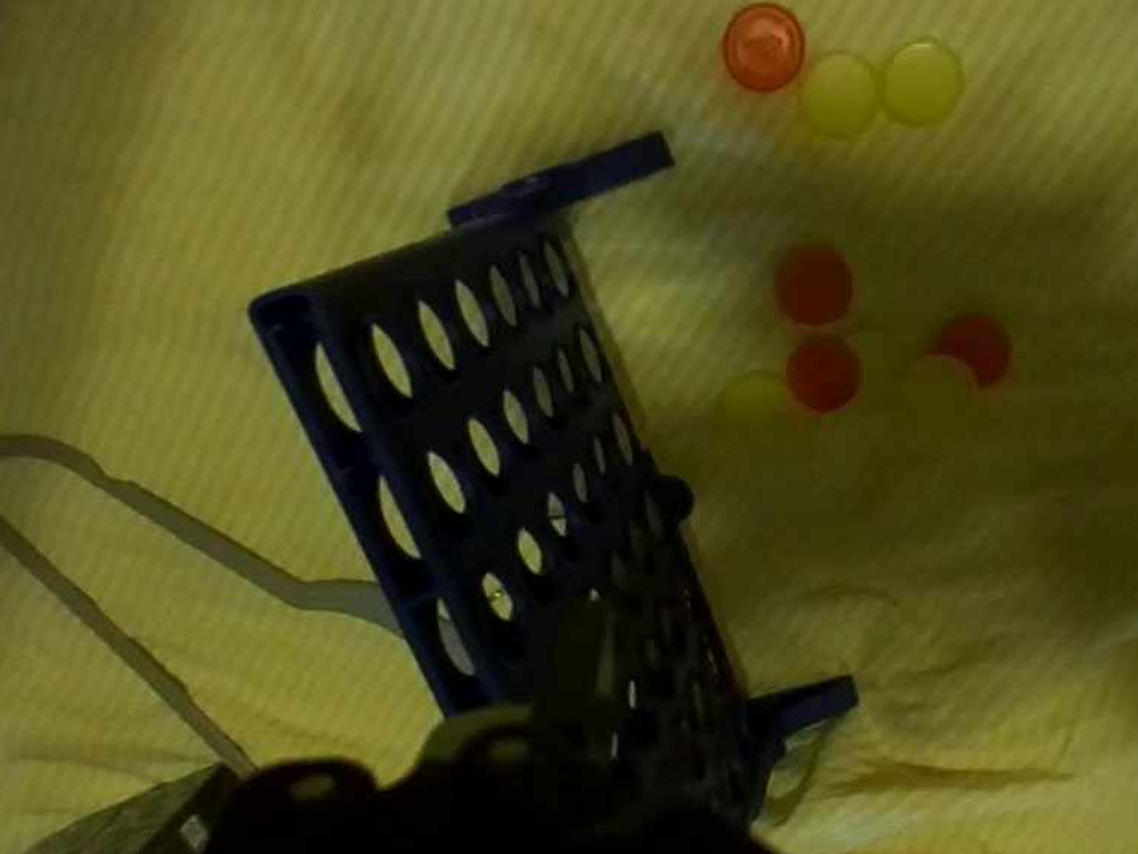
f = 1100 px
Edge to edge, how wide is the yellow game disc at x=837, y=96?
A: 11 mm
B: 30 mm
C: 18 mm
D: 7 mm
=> B
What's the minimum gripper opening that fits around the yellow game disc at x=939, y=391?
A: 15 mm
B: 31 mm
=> B
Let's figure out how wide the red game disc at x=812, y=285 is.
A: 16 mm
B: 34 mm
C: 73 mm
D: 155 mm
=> B
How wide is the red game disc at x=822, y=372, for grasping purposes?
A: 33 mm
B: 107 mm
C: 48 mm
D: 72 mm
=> A
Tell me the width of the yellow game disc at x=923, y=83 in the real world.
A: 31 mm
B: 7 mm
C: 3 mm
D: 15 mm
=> A
